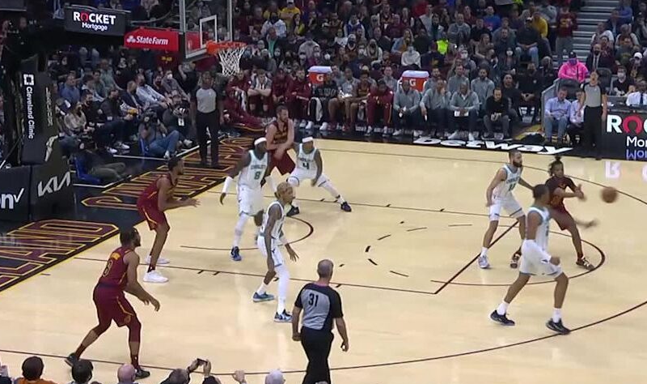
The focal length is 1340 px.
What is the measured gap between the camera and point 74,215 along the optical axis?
2077 cm

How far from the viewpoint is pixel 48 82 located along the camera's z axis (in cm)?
2014

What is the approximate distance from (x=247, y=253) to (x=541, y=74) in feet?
35.4

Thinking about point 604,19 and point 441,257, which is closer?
point 441,257

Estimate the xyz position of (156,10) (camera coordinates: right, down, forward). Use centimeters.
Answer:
(-399, -434, 3223)

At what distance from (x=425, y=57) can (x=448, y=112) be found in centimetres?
306

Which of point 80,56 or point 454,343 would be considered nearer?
point 454,343

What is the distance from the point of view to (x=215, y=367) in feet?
48.4

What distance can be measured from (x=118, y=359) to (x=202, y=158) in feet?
30.0

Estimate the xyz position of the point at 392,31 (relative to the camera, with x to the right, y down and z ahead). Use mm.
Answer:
(1554, -3607, 30132)

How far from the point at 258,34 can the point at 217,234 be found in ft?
39.2

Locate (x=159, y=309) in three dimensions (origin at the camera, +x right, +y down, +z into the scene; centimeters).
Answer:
(-200, 144, 1650)

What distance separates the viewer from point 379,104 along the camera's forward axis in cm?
2690

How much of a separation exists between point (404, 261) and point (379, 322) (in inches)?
96.4

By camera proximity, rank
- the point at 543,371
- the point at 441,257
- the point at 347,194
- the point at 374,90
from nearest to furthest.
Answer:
1. the point at 543,371
2. the point at 441,257
3. the point at 347,194
4. the point at 374,90

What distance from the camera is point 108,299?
14169 millimetres

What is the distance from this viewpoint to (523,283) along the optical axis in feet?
50.2

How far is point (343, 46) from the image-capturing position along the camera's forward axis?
2947cm

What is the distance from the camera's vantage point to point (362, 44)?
96.4ft

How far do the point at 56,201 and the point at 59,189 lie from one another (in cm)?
19

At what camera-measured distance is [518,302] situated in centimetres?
1671

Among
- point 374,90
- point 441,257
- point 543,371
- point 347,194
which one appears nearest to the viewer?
point 543,371

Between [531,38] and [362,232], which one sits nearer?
[362,232]
